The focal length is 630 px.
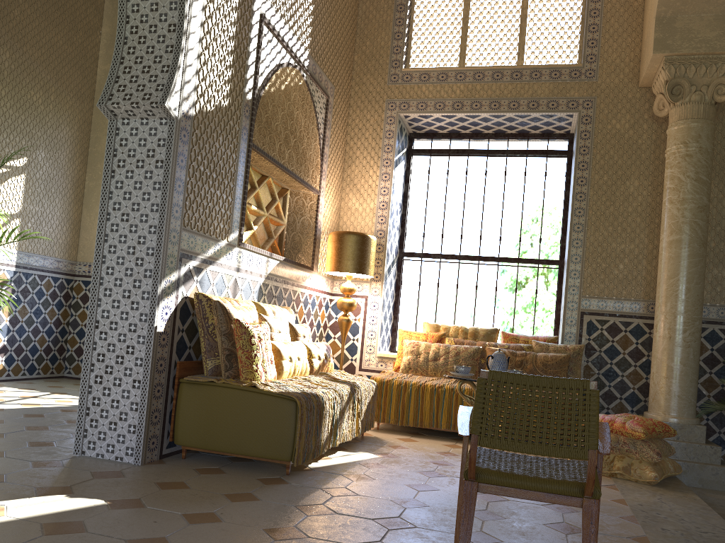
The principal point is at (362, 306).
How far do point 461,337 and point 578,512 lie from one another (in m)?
4.45

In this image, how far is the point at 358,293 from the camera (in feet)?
33.7

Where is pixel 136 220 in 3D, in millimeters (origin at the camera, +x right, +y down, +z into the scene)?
(-2042, -779, 5659)

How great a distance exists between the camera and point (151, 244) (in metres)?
5.60

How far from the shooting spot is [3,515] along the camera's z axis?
394 cm

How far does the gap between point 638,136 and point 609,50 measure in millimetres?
1409

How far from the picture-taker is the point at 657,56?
8.35m

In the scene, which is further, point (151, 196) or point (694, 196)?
point (694, 196)

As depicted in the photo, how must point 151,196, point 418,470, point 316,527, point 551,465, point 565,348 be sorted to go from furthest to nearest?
point 565,348
point 418,470
point 151,196
point 316,527
point 551,465

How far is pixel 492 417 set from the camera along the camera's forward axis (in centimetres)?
335

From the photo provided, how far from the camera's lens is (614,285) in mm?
9275

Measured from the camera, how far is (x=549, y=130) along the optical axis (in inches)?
411

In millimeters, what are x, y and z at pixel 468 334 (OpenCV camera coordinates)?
(1607, 420, 9520)

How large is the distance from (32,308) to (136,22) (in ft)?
22.2

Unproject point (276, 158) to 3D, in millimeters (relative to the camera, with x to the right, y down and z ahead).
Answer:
(-1073, -1846, 7823)

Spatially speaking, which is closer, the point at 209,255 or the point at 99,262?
the point at 99,262

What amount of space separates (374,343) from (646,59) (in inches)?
225

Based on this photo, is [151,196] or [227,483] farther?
[151,196]

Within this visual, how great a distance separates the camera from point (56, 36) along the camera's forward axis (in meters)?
10.9

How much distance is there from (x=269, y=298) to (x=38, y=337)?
17.9 ft

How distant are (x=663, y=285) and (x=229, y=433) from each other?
604 centimetres

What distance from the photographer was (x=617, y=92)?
9.42 m

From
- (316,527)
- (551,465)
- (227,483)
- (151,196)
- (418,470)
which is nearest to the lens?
(551,465)
